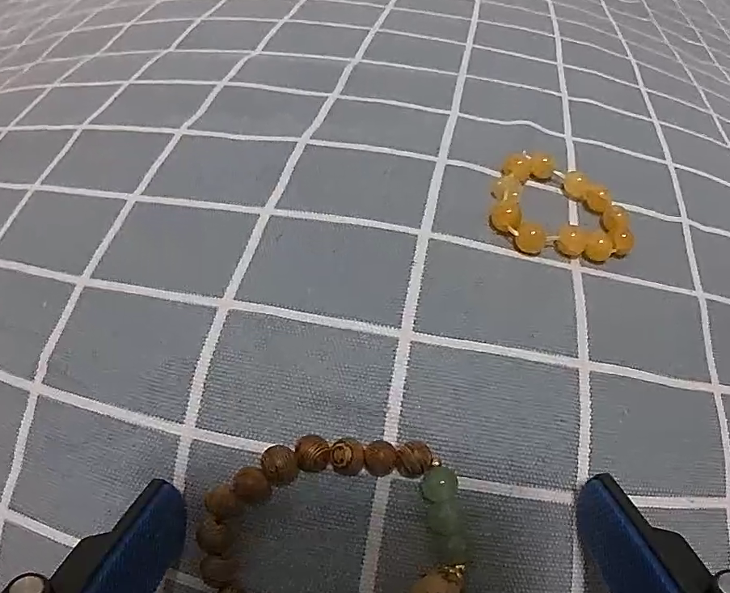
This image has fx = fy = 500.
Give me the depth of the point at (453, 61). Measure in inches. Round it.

That's 9 inches.

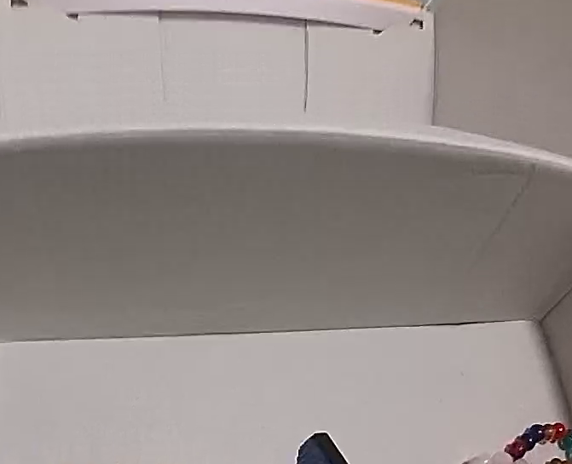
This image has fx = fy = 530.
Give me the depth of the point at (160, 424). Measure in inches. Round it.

That's 8 inches.

